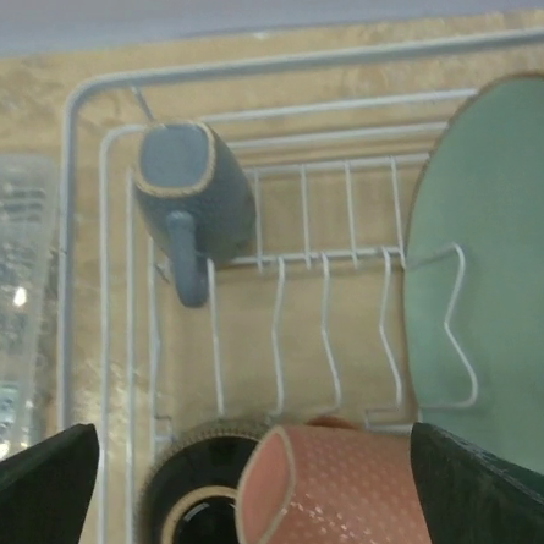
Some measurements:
Compared with the fingertips, the dish rack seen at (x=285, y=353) sits off to the side by 20mm to the right.
The gap between the jaw tips and the salmon-pink mug is about 86mm.
Looking down the gripper's axis, the fingertips are behind the dish rack by 152mm.
